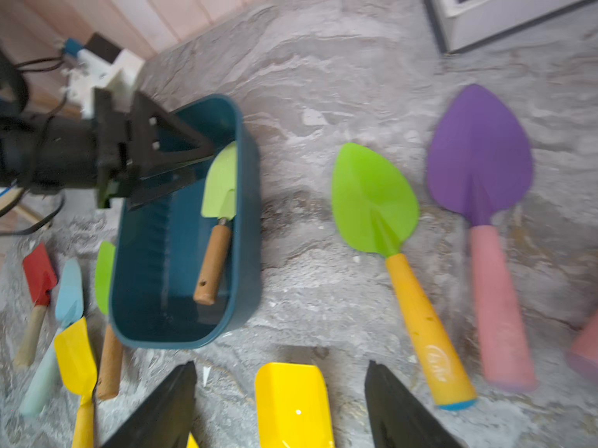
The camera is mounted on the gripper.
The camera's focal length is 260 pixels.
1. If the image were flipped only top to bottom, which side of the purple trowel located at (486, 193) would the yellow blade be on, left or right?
Left.
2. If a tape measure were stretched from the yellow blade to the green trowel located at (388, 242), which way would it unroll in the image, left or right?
Right.
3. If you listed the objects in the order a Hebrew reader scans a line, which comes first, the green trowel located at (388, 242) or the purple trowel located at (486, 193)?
The purple trowel.
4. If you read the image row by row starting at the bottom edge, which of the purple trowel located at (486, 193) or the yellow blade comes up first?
The yellow blade.
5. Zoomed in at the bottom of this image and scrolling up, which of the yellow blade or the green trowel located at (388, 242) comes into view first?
The yellow blade.
